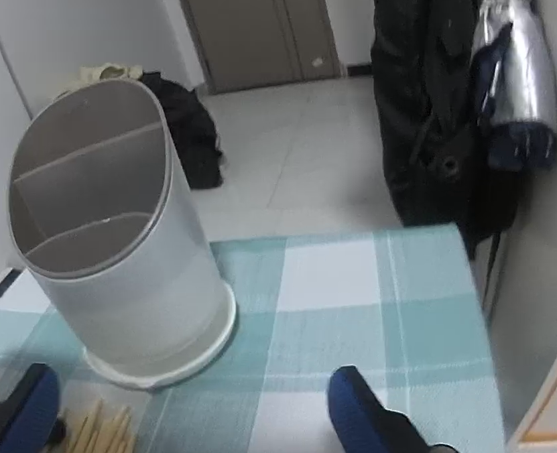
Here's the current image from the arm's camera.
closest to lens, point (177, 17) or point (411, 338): Point (411, 338).
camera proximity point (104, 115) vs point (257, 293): Point (104, 115).
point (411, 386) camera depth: 0.21 m.
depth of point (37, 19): 1.21 m.
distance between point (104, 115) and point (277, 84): 2.36 m.
